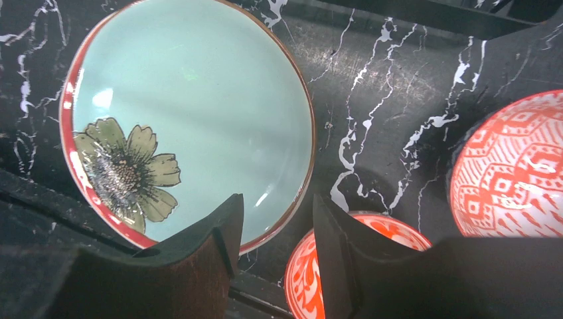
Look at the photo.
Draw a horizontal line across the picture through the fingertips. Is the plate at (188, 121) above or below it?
The plate at (188, 121) appears above the fingertips in the picture.
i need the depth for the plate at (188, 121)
Approximately 9.2 in.
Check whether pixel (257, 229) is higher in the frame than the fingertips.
No.
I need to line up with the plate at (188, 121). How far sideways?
For the plate at (188, 121): 2.6 in left.
